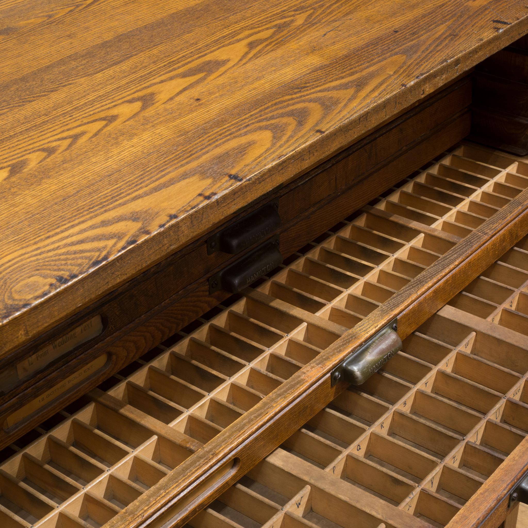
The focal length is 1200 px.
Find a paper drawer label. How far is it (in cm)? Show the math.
Pixel: (56, 390)
Endpoints: (4, 425), (106, 357)
Span in the image = √((106 − 4)² + (425 − 357)²) = 123 px
Physical span ≈ 11.0 cm
Distance from the camera = focal length × physical span ÷ span in the image = 1200 × 11.0 ÷ 123 = 107.3 cm
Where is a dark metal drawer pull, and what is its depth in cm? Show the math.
Pixel: (246, 231)
Endpoints: (207, 252), (278, 213)
Span in the image = √((278 − 207)² + (252 − 213)²) = 81 px
Physical span ≈ 8.0 cm
Distance from the camera = focal length × physical span ÷ span in the image = 1200 × 8.0 ÷ 81 = 118.5 cm
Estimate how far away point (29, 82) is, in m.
1.085
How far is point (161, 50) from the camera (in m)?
1.135
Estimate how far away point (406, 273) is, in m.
1.259
